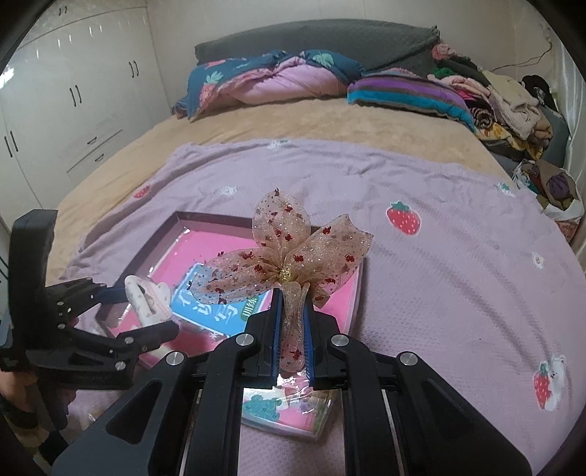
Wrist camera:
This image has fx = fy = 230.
From the lens, point (334,214) is about 337 mm away.
Point (190,96) sits deeper in the scene than the sheer beige glitter bow clip at (289,253), by 890 mm.
Seen from the camera, point (396,144) lies at a depth of 529 mm.
Between point (195,116) and point (150,229), the object deeper in the scene is point (195,116).
Taking depth into account, the sheer beige glitter bow clip at (289,253) and point (190,96) are 1370 mm apart.
In this image, the depth of point (262,235) is roughly 150 mm.
Looking through the camera, point (318,237) is about 135 mm away.
